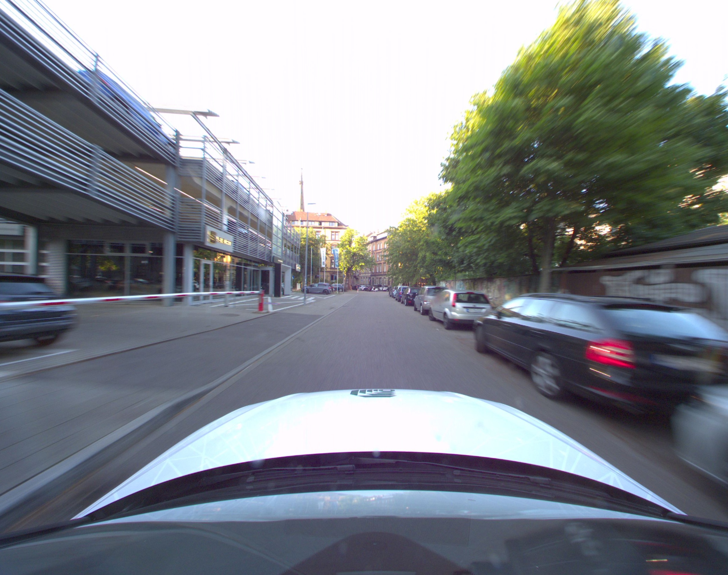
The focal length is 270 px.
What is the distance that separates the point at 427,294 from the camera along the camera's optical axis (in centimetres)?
1457

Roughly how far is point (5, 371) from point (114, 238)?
1267 cm

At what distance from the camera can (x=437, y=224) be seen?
15.4 m

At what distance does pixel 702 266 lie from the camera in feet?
21.2

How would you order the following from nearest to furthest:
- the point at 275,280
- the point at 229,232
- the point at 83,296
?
1. the point at 83,296
2. the point at 229,232
3. the point at 275,280

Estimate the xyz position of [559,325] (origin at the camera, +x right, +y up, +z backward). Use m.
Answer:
(2.68, -0.55, -3.83)

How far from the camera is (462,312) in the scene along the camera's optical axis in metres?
9.39

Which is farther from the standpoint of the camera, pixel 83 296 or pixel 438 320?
pixel 438 320

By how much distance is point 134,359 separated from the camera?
4987mm

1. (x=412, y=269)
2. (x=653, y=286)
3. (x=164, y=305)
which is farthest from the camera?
(x=412, y=269)

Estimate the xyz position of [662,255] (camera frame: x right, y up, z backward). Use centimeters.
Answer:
(772, 79, -716)

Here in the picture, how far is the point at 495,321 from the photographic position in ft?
18.2

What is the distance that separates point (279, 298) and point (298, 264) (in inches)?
629

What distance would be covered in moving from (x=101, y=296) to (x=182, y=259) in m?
10.1

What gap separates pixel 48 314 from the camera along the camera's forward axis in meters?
5.21

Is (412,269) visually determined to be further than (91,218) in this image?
Yes

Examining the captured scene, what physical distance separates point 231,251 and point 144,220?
200 inches

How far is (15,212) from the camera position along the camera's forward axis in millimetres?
12058

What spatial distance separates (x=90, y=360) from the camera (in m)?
4.78

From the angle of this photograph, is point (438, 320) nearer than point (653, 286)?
No

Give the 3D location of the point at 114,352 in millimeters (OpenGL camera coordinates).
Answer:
(-4945, -1277, -5291)

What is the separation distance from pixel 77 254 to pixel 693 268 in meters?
22.9

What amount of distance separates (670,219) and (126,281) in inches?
954
